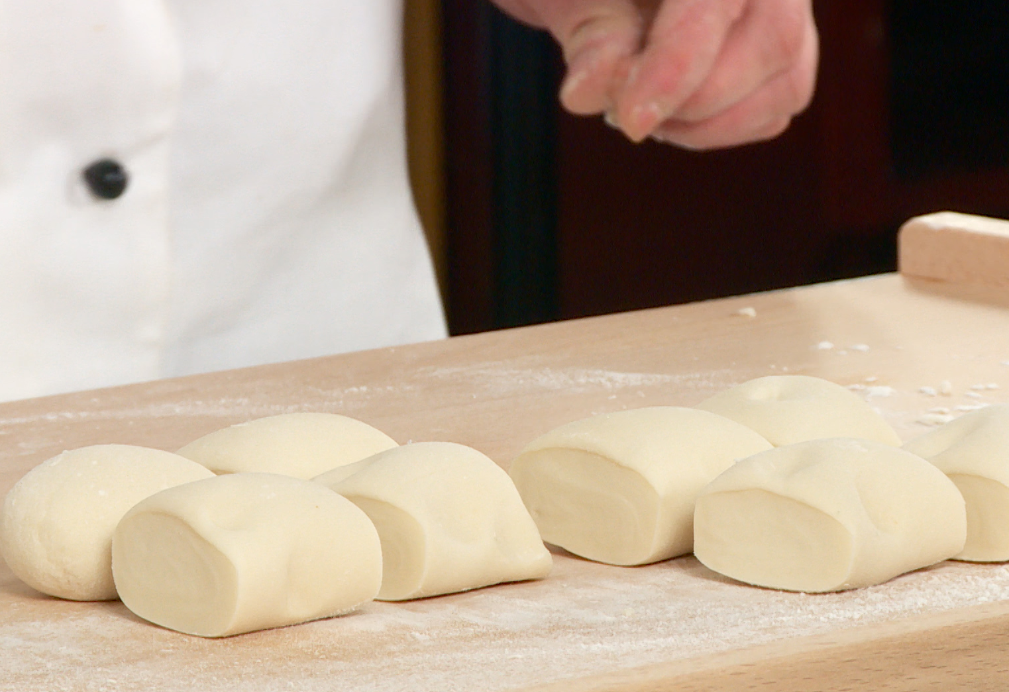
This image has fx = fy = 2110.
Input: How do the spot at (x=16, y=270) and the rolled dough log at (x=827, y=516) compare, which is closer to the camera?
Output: That's the rolled dough log at (x=827, y=516).
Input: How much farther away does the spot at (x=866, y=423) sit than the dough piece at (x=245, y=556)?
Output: 11.1cm.
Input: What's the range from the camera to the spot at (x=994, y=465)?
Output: Looks like 61.3cm.
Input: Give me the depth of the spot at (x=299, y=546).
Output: 56.5cm from the camera.
